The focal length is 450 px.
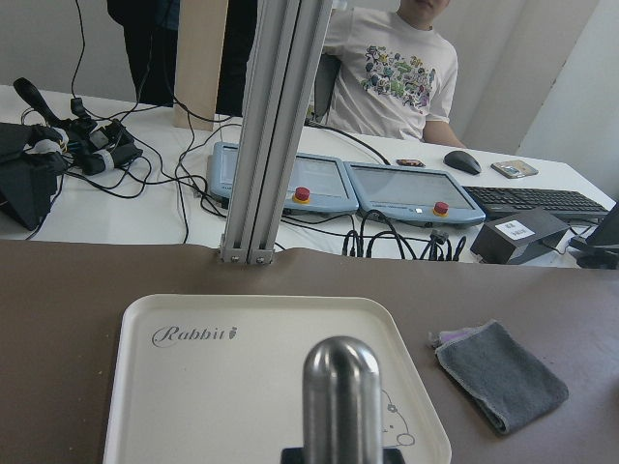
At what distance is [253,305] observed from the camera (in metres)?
0.523

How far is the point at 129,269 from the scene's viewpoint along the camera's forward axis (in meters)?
0.526

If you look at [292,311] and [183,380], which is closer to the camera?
[183,380]

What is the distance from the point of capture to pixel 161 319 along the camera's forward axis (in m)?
0.478

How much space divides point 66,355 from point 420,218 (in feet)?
2.323

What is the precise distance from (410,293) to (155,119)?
0.782 m

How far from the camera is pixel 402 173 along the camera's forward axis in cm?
110.0

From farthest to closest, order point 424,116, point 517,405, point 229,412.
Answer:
point 424,116 → point 517,405 → point 229,412

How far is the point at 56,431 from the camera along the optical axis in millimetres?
365

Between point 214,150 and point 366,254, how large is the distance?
43.2 cm

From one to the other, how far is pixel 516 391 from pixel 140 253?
467mm

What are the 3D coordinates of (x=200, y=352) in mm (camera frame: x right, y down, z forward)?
(-111, 120, 457)

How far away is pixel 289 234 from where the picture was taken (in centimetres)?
83.0

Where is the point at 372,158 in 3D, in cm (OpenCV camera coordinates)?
(17.0, -20.7, 121.6)

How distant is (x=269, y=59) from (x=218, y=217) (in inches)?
17.38

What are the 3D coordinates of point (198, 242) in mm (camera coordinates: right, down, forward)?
(-189, 13, 764)

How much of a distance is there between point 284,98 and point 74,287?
303 millimetres

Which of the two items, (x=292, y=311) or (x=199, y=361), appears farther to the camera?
(x=292, y=311)

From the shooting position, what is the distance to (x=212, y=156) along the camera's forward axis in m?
1.012

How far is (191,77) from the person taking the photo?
103.0 centimetres

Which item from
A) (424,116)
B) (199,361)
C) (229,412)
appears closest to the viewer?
(229,412)

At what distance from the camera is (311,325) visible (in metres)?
0.524

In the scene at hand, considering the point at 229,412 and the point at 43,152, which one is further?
the point at 43,152
